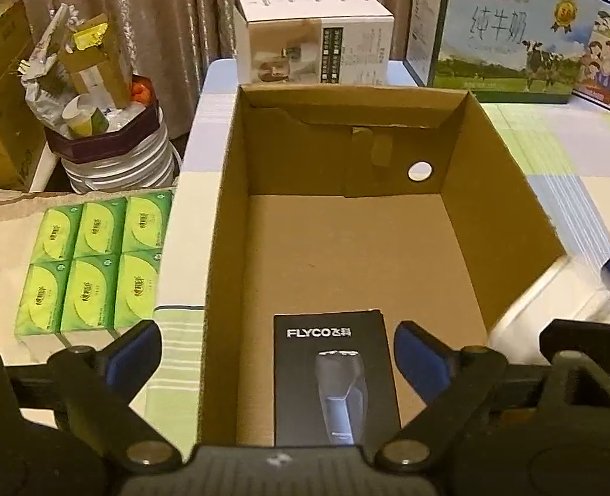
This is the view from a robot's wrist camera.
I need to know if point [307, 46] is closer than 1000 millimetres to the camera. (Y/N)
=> Y.
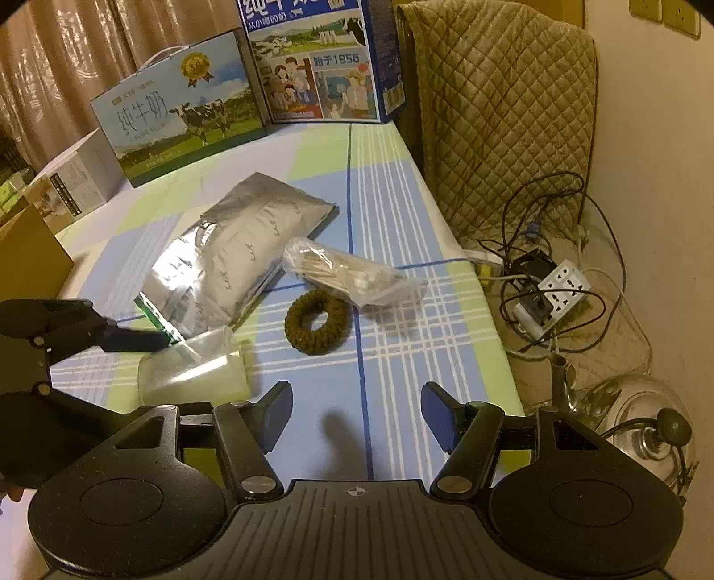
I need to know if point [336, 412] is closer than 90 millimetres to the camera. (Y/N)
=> N.
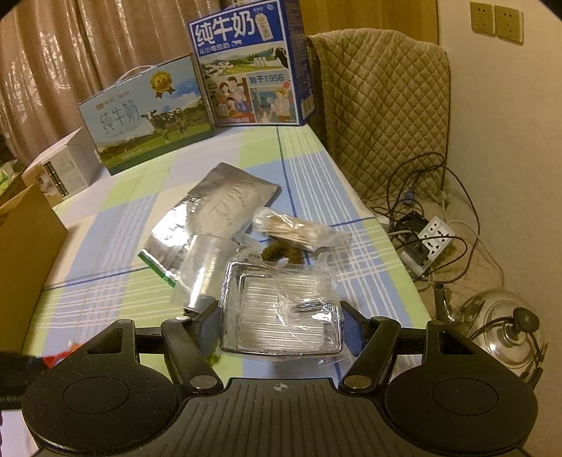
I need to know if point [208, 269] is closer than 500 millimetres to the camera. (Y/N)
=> Y.
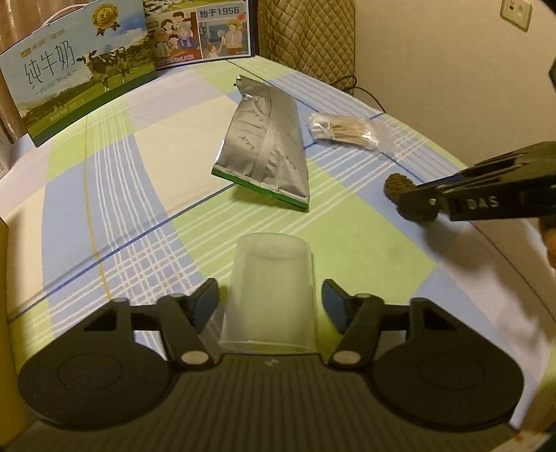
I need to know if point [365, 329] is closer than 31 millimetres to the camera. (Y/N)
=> N.
